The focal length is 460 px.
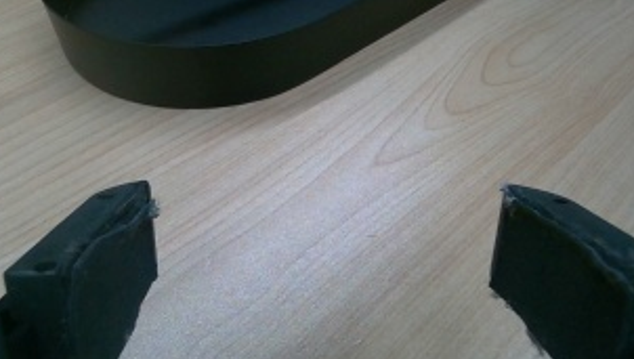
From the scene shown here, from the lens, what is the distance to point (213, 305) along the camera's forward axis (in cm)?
13.6

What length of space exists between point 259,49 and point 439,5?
0.420 feet

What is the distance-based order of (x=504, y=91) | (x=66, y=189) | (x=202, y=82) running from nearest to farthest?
(x=66, y=189) < (x=202, y=82) < (x=504, y=91)

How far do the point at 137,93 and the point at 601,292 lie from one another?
0.17 m

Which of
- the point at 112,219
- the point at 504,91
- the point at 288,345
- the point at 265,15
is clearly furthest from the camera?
the point at 265,15

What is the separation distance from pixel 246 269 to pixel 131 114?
90 mm

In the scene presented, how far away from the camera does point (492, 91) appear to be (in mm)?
211

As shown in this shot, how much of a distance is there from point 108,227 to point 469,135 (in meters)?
0.15

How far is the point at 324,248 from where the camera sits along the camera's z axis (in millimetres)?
152

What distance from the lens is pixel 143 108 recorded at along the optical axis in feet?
0.62

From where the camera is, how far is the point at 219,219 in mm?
157

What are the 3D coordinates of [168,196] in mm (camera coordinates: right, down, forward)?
(-54, 6, 161)

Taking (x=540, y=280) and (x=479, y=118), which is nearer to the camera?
(x=540, y=280)

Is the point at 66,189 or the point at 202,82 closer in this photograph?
the point at 66,189

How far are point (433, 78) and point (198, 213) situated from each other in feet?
0.41

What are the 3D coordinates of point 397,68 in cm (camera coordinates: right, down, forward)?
(3.8, -5.2, 21.9)

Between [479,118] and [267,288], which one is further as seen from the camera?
[479,118]

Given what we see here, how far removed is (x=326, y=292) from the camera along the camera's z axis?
142 mm

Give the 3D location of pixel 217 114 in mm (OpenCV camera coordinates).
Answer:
(-42, -27, 190)

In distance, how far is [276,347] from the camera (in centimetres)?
12.9

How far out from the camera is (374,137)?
187 mm

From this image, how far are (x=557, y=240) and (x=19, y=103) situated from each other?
205 millimetres

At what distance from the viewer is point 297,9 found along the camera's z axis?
0.24 m
